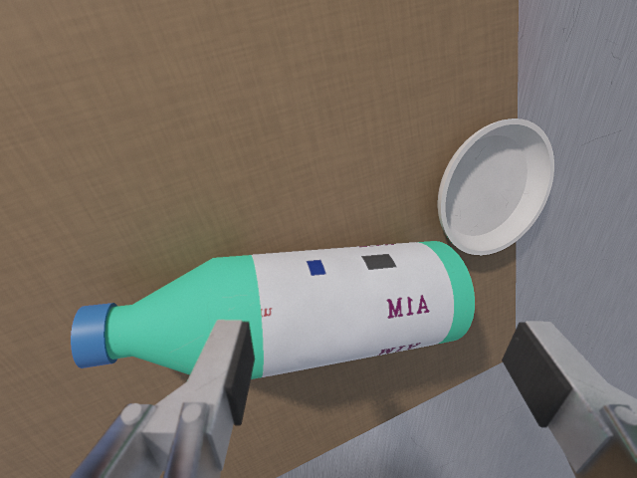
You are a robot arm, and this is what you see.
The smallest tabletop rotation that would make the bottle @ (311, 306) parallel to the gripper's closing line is 3 degrees.
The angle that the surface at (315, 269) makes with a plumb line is 22 degrees.
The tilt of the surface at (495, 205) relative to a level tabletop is 0 degrees.
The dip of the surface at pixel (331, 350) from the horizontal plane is 10 degrees.
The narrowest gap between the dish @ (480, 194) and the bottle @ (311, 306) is 1.4 cm.
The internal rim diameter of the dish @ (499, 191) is 9.2 cm.
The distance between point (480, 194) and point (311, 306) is 16.5 cm.
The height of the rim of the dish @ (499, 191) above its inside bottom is 1.2 cm.
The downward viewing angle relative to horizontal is 63 degrees.
